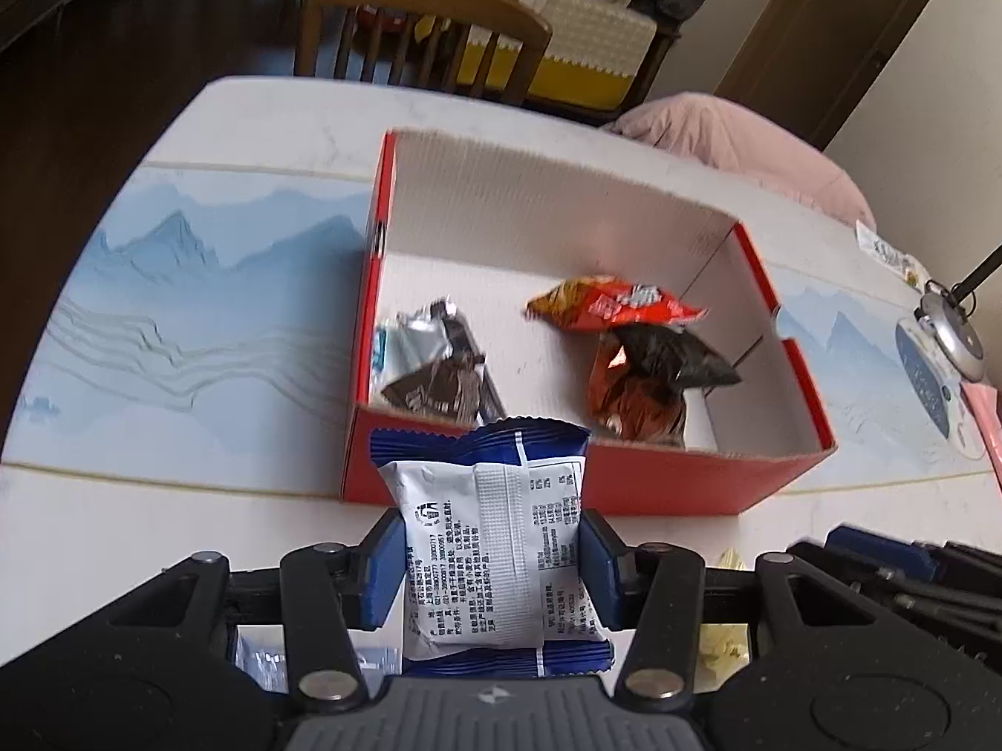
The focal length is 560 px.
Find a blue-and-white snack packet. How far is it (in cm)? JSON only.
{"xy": [492, 548], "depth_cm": 14.3}
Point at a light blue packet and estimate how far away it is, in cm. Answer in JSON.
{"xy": [261, 659], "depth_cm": 22.3}
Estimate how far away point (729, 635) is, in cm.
31.2
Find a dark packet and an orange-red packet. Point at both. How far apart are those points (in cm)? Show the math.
Dark packet: pixel (655, 369), depth: about 32.2 cm
Orange-red packet: pixel (610, 303), depth: about 36.4 cm
Offset across the image: about 4.9 cm
Depth offset = 36.4 - 32.2 = 4.2 cm
Total distance = sqrt(offset across the image^2 + depth offset^2) = sqrt(4.9^2 + 4.2^2) = 6.5 cm
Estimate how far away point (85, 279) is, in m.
0.32
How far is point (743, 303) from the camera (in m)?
0.39
